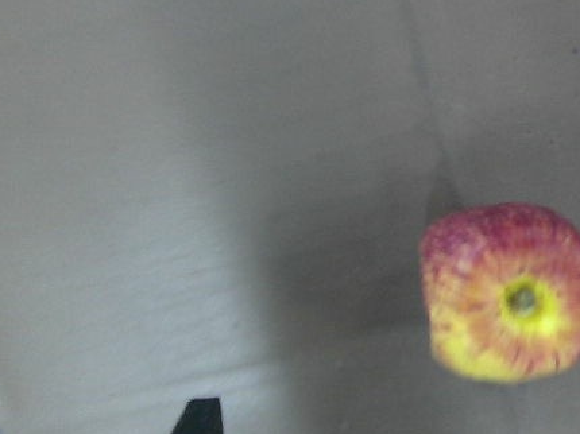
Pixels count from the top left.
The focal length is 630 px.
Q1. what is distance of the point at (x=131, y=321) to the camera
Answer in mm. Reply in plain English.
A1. The camera sees the point at (x=131, y=321) at a depth of 315 millimetres.

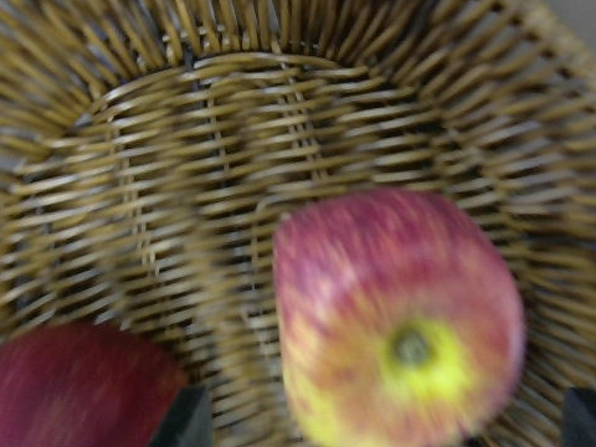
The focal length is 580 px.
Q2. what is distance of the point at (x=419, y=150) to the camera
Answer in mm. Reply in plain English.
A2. The camera sees the point at (x=419, y=150) at a depth of 187 millimetres.

